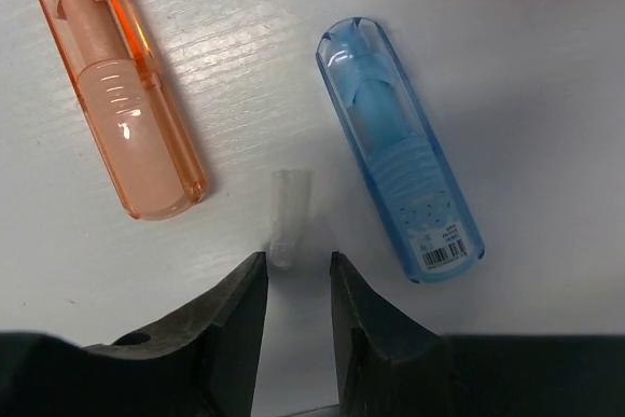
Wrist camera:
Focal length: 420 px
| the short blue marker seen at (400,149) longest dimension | 8.2cm |
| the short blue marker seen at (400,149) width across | 2.4cm |
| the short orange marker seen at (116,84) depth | 12.0cm |
